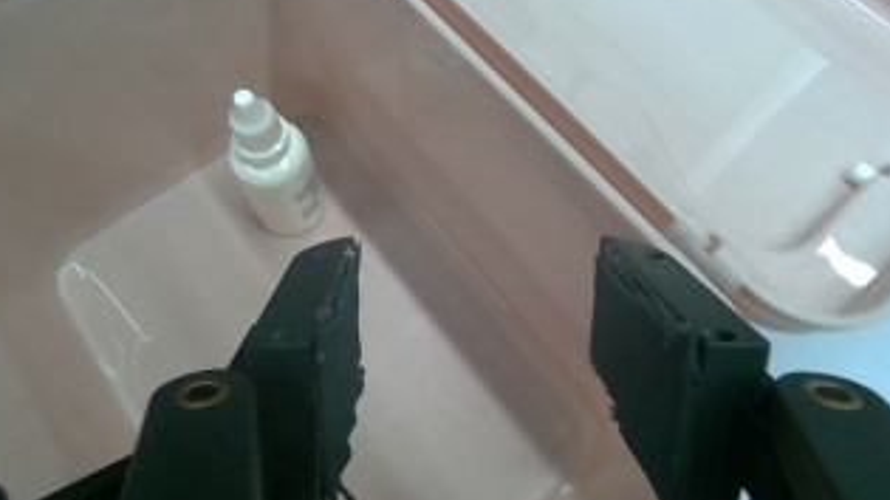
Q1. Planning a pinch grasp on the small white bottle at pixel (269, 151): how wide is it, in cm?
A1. 2.8 centimeters

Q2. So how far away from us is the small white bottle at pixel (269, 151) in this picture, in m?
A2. 0.221 meters

